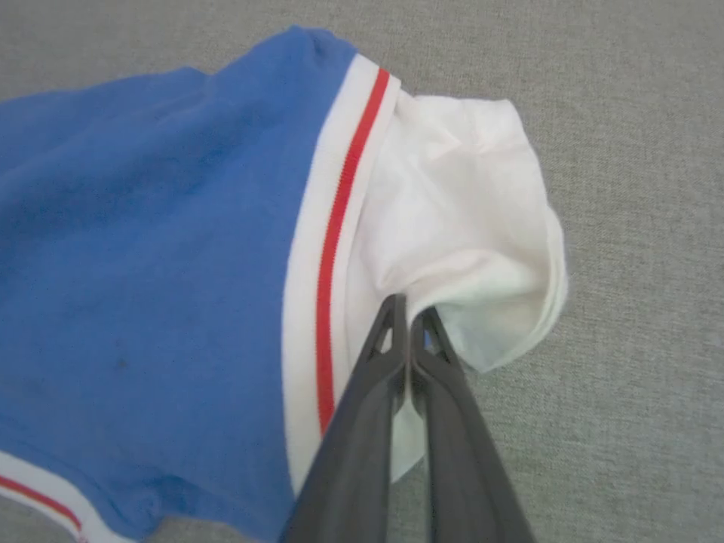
<question>Quick one: depth of point (624, 59) in m? Reply in plain English.</question>
<answer>About 0.166 m from the camera.</answer>
<question>Depth comparison between point (366, 187) and point (581, 68): which is farther? Reply in plain English.</question>
<answer>Probably point (581, 68).</answer>
<question>Which has more distance from the camera: point (687, 357) or point (576, 195)? Reply in plain English.</question>
<answer>That would be point (576, 195).</answer>
<question>From where this photo was taken, how far away is point (611, 116) in m? Reply in plain English.</question>
<answer>Estimated at 0.156 m.</answer>
<question>Find the distance between point (576, 195) and point (230, 23). [m] Reply in plain English.</question>
<answer>They're about 0.195 m apart.</answer>
<question>How far does the camera sit from point (230, 23) in m? Reply in plain English.</question>
<answer>Estimated at 0.200 m.</answer>
<question>Estimate the true distance between point (611, 116) and point (366, 187). [m] Reply in plain English.</question>
<answer>About 0.120 m.</answer>
